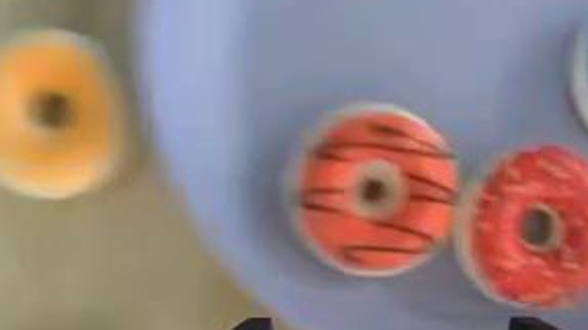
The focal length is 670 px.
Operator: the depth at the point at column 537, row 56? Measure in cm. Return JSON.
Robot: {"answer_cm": 21.7}
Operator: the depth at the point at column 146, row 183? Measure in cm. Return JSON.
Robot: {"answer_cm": 21.3}
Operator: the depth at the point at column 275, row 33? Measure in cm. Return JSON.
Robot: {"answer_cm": 21.2}
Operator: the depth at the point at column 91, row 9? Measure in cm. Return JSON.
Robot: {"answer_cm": 22.0}
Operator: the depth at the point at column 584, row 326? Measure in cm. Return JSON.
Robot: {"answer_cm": 18.9}
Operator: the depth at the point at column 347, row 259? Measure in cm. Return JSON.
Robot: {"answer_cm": 18.8}
